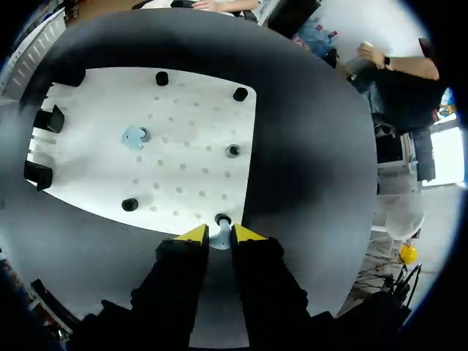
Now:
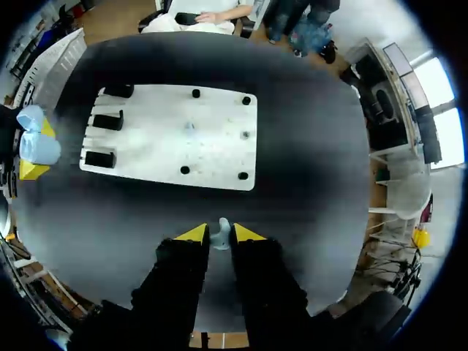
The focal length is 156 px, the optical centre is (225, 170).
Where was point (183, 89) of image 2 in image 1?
[149, 73]
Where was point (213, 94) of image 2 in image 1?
[191, 81]
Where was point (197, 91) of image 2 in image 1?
[164, 74]
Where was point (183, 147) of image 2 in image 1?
[134, 164]
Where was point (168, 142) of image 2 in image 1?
[113, 155]
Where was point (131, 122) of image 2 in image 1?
[76, 121]
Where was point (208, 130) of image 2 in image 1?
[175, 138]
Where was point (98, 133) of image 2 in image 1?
[41, 135]
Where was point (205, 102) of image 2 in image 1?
[177, 91]
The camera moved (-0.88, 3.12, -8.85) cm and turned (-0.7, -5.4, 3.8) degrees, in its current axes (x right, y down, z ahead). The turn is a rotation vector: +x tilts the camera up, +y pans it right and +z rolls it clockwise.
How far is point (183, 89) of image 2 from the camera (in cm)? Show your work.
In image 1: (149, 73)
Lens distortion: too large to triangulate
Estimated depth ~ 22.1 cm
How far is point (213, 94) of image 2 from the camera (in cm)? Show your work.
In image 1: (191, 81)
Lens distortion: too large to triangulate
Estimated depth ~ 22.8 cm
